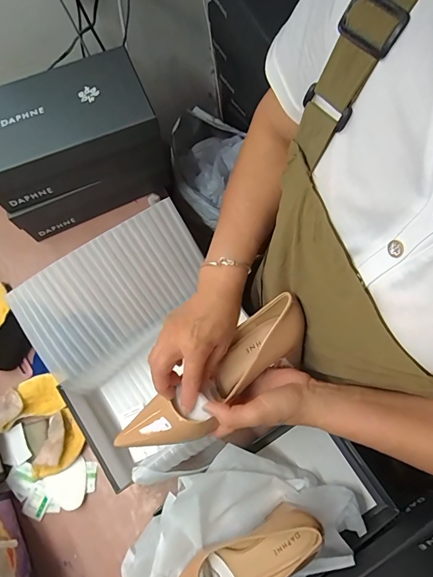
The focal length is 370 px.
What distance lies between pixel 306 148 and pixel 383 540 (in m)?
0.507

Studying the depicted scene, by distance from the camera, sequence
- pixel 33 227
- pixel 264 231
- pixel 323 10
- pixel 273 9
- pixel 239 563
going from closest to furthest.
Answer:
pixel 323 10 < pixel 264 231 < pixel 239 563 < pixel 33 227 < pixel 273 9

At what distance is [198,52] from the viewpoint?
38.66 inches

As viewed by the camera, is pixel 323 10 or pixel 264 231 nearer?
pixel 323 10

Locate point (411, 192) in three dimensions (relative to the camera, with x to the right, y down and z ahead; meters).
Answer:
(0.119, -0.059, 0.225)

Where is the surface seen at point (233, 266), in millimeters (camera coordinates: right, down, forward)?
(19, -24, 407)

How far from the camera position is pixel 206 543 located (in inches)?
20.31

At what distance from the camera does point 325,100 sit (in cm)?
26.3

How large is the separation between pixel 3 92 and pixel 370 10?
0.603 metres

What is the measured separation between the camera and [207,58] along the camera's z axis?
3.307 ft

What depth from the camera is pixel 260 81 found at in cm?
98.3

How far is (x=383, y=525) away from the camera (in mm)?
513

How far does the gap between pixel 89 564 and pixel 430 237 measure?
636mm

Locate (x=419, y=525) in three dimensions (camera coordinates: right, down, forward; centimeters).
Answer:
(26.0, 30.4, 47.2)

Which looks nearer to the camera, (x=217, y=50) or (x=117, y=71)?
(x=117, y=71)

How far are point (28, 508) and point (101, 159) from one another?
1.862 ft

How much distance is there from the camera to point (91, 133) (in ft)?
1.878

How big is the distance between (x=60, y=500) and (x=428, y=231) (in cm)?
62.3

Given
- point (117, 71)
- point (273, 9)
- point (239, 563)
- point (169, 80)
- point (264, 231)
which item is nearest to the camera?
point (264, 231)

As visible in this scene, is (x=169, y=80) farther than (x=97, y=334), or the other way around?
(x=169, y=80)

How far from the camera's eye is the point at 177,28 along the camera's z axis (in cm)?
91.1

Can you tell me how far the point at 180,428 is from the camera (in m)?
0.414

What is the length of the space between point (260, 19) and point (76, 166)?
596mm
